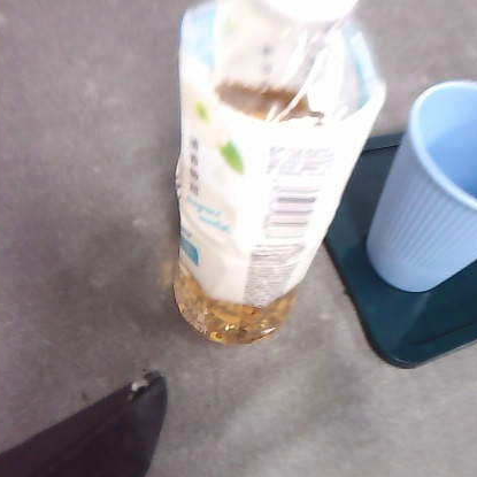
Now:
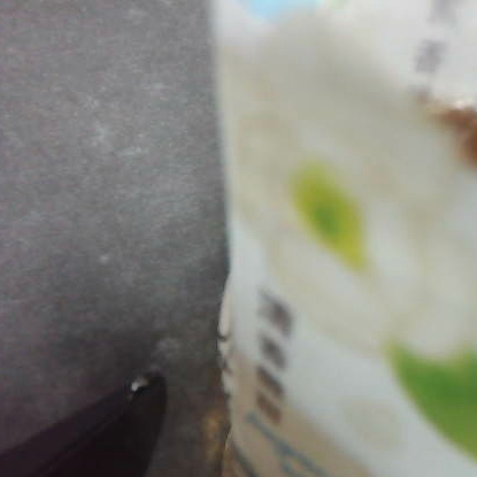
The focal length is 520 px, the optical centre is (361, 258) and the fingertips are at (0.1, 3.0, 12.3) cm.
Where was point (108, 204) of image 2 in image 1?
[98, 134]
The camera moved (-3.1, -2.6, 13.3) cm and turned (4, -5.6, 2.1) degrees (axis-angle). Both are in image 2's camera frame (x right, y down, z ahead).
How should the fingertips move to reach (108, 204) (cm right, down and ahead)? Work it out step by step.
Same point in image 1: (98, 134)
Lens distortion: small
With the camera's turn undone = (98, 134) rotated by (-4, 5.6, -2.1) degrees = (159, 184)
Disparity in x = 159 − 108 = 51 px
Pixels from centre = 159 − 361 = -202 px
Depth = (focal length × move right − pixels from centre × move ahead) / disparity = (520 × (-3.1) − (-202) × 13.3) / 51 = (-1612 − (-2686.6)) / 51 = 1074.6 / 51 = 21.1 cm
Right of the camera = (x − centre x) × depth / focal length = (108 − 361) × 21.1 / 520 = -10.3 cm
Down from the camera = (y − centre y) × depth / focal length = (204 − 258) × 21.1 / 520 = -2.2 cm
Offset = (right, down, depth) − fingertips = (-10.3, -2.2, 21.1) − (0.1, 3.0, 12.3) = (-10.4, -5.2, 8.8) cm
Between the fingers? no
